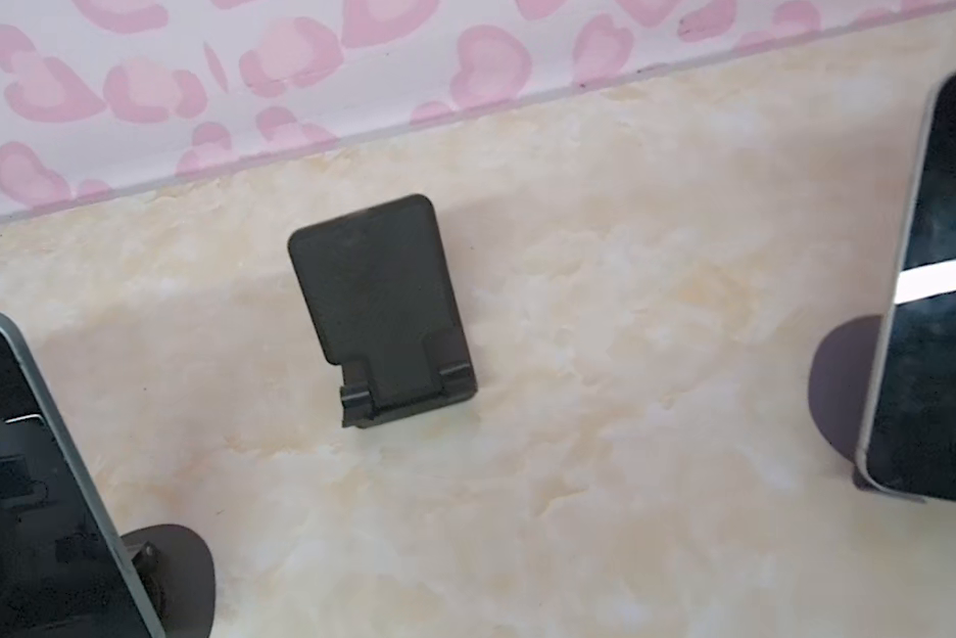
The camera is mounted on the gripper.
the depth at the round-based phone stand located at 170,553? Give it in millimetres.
352 millimetres
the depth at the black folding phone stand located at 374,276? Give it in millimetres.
317 millimetres
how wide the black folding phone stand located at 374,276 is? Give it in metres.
0.067 metres
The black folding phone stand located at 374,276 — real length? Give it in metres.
0.103 metres
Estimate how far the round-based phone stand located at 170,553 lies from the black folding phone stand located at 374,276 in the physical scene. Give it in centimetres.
16.9 centimetres
